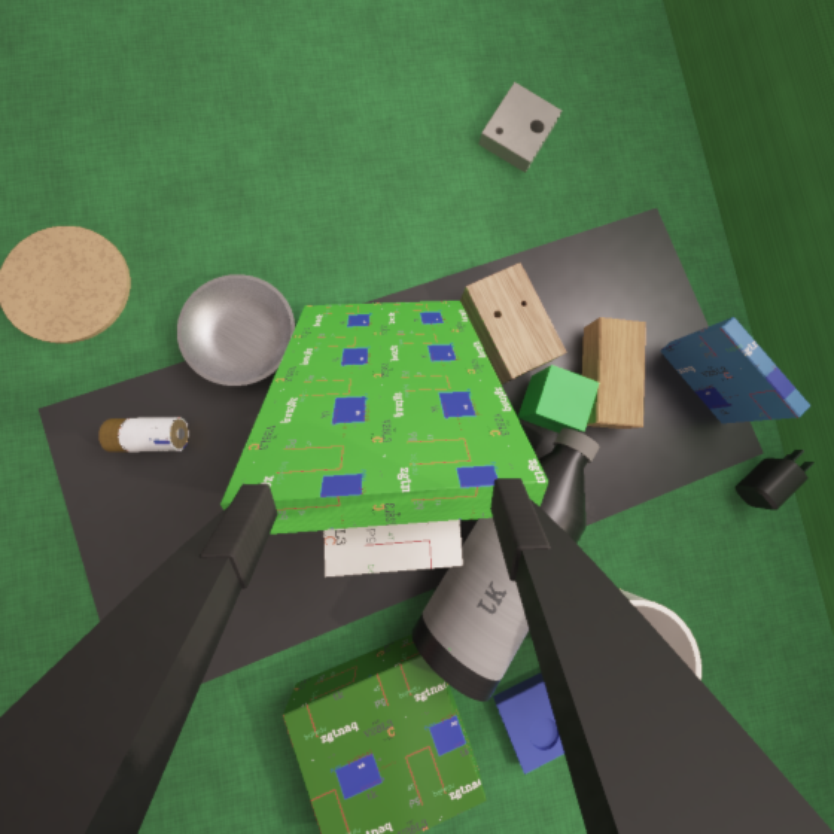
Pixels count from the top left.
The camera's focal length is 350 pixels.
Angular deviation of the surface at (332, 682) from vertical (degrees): 0
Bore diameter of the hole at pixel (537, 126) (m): 0.014
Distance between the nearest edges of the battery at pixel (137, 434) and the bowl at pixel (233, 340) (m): 0.037
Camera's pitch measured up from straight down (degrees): 7
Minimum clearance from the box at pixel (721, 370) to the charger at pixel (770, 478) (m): 0.046
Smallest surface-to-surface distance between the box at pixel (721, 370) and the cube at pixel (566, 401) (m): 0.091
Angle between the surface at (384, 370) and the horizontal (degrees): 46
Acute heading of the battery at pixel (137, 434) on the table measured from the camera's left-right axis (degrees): 2
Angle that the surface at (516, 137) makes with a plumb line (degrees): 90
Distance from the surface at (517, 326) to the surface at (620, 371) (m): 0.092
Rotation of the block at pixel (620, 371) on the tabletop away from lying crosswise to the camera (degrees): 85
